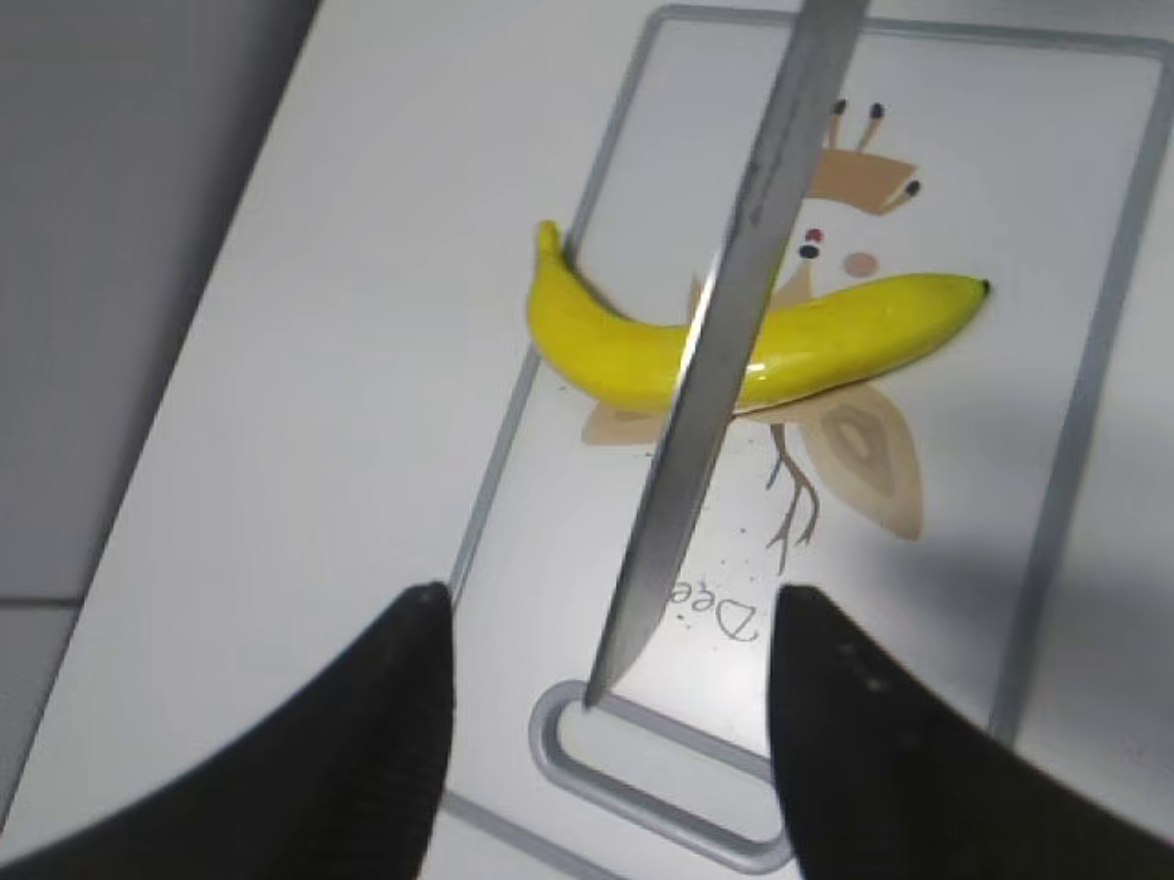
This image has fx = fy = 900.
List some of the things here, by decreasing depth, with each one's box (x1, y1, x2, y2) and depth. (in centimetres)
1. white cutting board: [451, 13, 1168, 876]; 34.4 cm
2. yellow banana: [528, 222, 991, 412]; 31.6 cm

